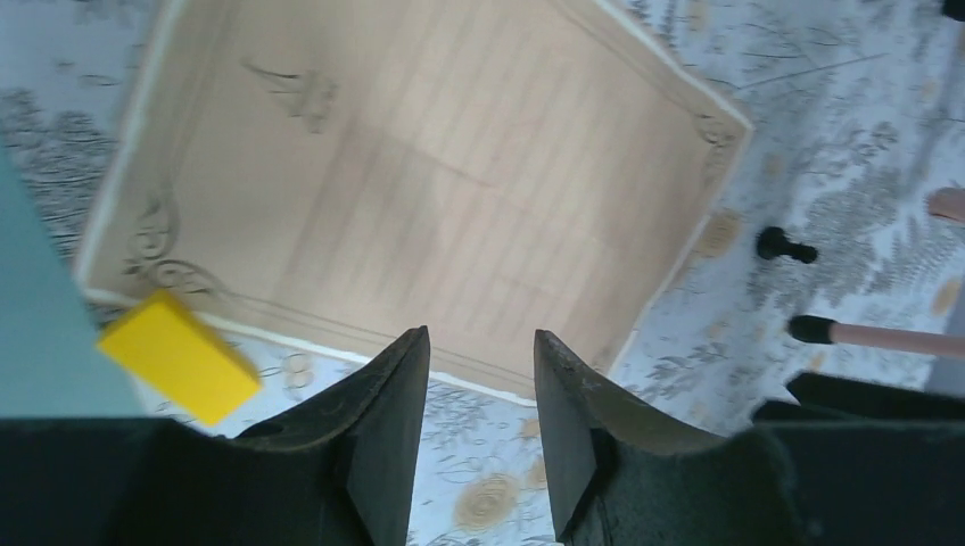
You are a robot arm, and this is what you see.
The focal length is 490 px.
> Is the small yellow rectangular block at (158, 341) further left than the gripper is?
yes
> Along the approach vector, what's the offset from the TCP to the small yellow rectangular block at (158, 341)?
0.009 m
